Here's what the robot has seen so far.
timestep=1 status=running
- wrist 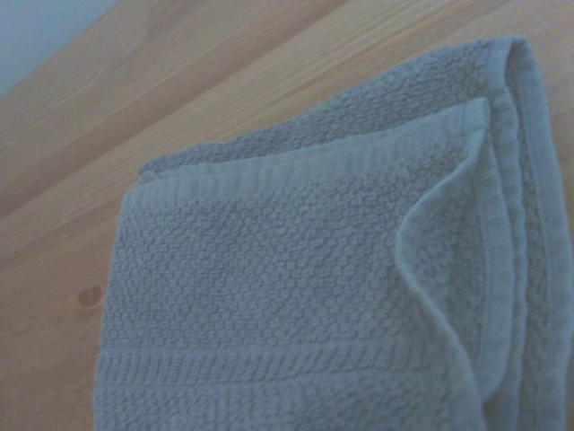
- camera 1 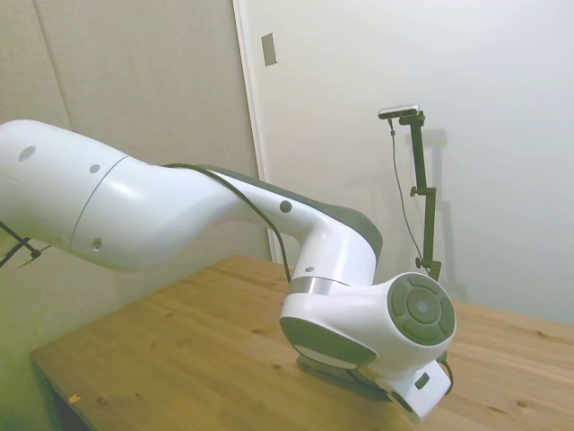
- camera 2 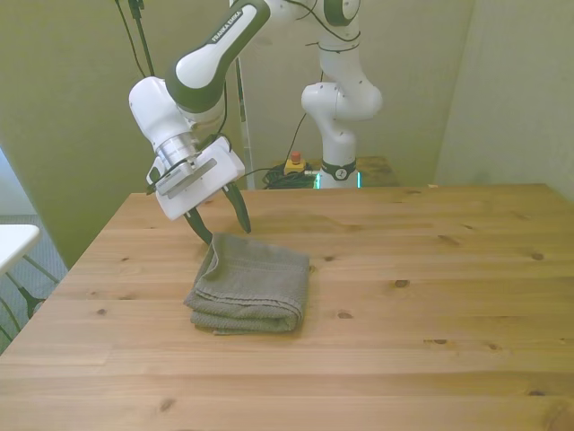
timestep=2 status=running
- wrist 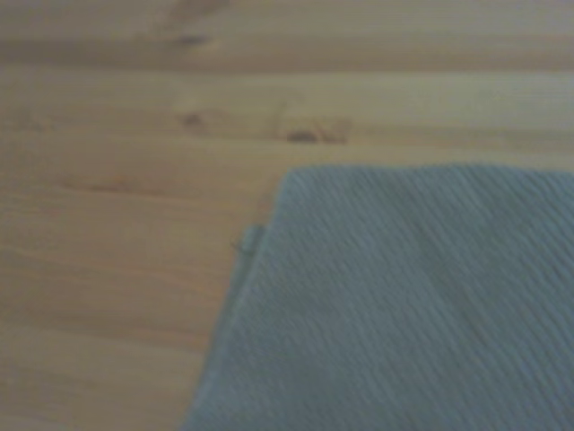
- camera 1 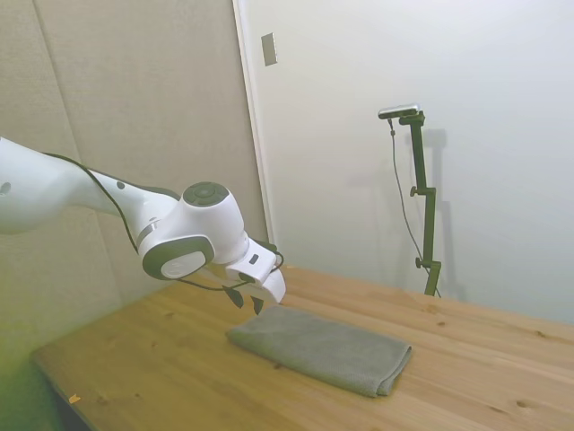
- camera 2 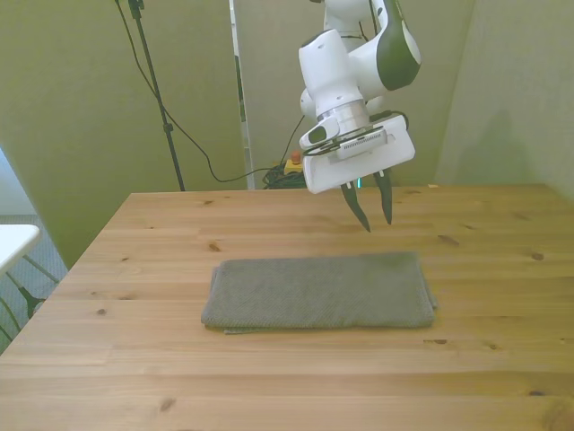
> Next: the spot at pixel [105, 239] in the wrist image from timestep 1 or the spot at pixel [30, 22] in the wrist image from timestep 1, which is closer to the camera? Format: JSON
{"result": "spot at pixel [105, 239] in the wrist image from timestep 1"}
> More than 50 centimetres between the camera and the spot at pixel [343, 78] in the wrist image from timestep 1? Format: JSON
{"result": false}
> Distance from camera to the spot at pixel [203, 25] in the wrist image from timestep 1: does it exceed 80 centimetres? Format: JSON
{"result": false}
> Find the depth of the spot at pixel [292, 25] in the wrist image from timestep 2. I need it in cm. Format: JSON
{"result_cm": 39.2}
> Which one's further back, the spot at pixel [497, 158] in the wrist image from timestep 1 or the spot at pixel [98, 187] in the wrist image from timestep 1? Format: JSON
{"result": "spot at pixel [98, 187] in the wrist image from timestep 1"}
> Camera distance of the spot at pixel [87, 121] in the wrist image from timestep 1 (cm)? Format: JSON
{"result_cm": 42.5}
